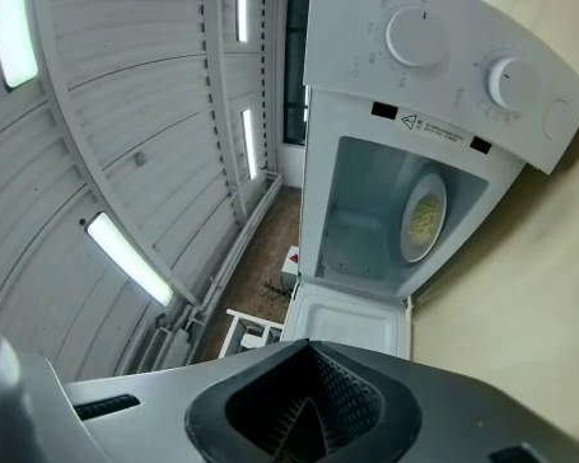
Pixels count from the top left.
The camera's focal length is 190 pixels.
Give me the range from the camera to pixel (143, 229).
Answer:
Pixel (143, 229) sits about 193.0 centimetres away.
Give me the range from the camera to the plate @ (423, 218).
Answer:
The plate @ (423, 218) sits about 26.8 centimetres away.
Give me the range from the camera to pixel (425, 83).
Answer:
Pixel (425, 83) sits about 10.0 centimetres away.
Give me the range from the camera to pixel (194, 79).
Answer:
Pixel (194, 79) sits about 204.4 centimetres away.
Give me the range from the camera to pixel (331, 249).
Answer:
Pixel (331, 249) sits about 44.6 centimetres away.
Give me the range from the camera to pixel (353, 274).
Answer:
Pixel (353, 274) sits about 40.1 centimetres away.
